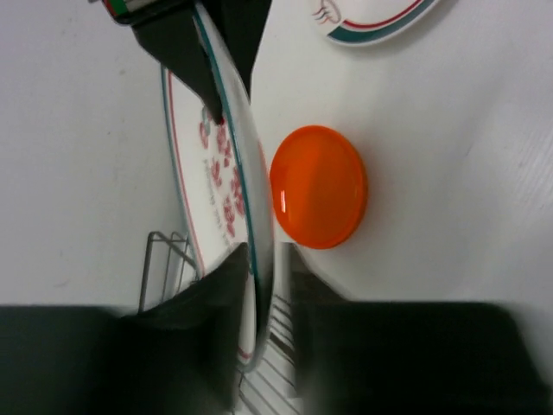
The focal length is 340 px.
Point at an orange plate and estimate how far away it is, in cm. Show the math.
Pixel: (319, 185)
Opposite edges: (311, 126), (328, 248)
Span in the image = sqrt((328 - 311)^2 + (248 - 126)^2) = 123 px
True span ≈ 15.1 cm
Distance from the camera = focal length * true span / span in the image = 340 * 15.1 / 123 = 41.7 cm
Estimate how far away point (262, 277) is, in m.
0.12
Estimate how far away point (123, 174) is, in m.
0.59
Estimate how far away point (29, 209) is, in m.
0.52
